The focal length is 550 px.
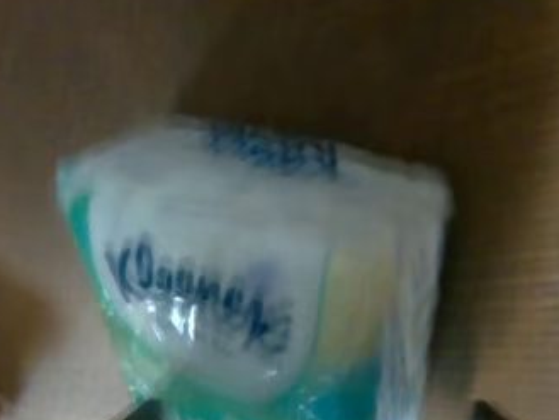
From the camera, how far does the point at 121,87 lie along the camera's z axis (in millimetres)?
103

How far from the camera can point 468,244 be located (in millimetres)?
85

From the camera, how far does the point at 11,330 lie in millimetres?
171

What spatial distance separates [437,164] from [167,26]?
0.160 feet

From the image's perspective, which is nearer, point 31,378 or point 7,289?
point 7,289

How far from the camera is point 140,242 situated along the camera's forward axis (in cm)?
7.8

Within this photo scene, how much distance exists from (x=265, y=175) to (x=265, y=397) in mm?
31

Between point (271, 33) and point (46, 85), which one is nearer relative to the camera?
point (271, 33)

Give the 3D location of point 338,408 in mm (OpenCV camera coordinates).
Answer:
(8, 27, 75)

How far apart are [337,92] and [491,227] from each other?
0.03m

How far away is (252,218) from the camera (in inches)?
2.80

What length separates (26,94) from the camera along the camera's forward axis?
4.58 inches

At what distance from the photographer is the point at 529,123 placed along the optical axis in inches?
2.83

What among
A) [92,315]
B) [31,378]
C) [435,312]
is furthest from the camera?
[31,378]

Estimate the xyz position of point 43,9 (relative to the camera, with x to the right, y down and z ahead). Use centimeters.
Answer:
(-4.2, -3.6, 10.3)

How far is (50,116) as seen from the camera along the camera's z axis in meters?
0.12

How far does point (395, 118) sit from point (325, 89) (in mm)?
11

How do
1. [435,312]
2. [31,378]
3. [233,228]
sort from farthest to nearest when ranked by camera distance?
[31,378] > [435,312] > [233,228]

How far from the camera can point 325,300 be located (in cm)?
6.9

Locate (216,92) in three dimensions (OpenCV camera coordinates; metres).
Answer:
(-0.010, -0.020, 0.093)

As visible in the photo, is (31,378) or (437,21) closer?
(437,21)

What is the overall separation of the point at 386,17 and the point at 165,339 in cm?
5.5
